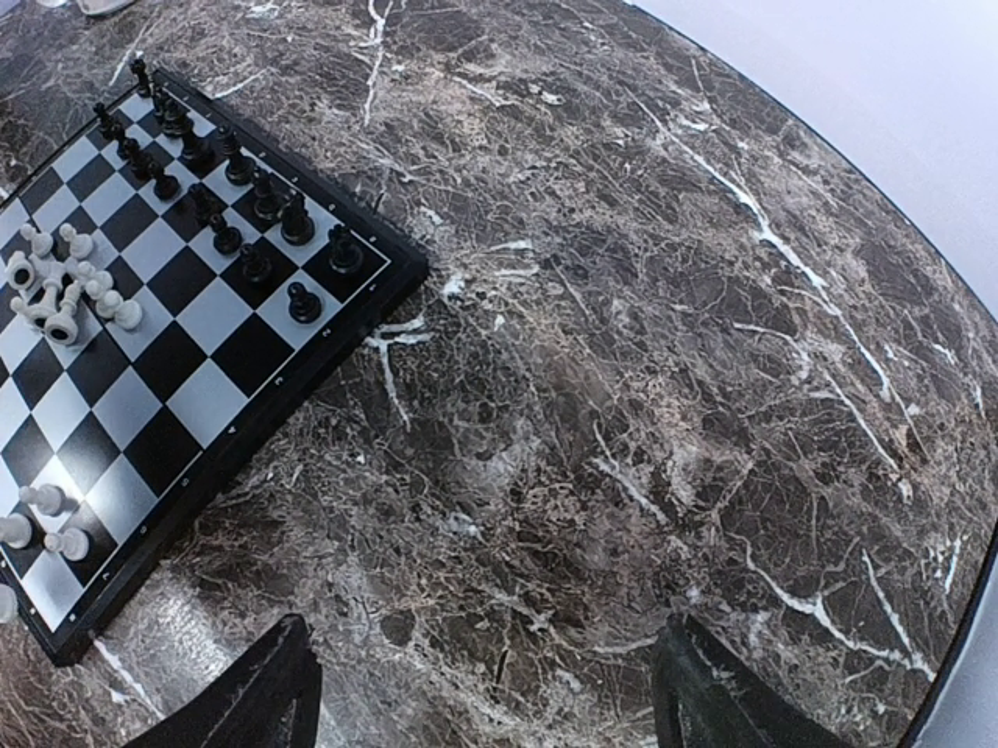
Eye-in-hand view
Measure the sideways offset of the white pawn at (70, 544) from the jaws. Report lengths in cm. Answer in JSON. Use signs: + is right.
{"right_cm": -19.5}
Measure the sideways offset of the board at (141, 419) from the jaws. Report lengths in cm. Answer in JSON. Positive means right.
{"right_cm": -16.6}
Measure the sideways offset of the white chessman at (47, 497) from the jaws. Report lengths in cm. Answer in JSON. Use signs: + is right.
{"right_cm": -21.4}
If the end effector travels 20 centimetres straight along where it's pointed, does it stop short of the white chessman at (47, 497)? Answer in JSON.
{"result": false}
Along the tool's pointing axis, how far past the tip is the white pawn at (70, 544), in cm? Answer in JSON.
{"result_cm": 7.5}
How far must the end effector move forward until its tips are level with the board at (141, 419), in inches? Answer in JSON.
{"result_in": 5.0}
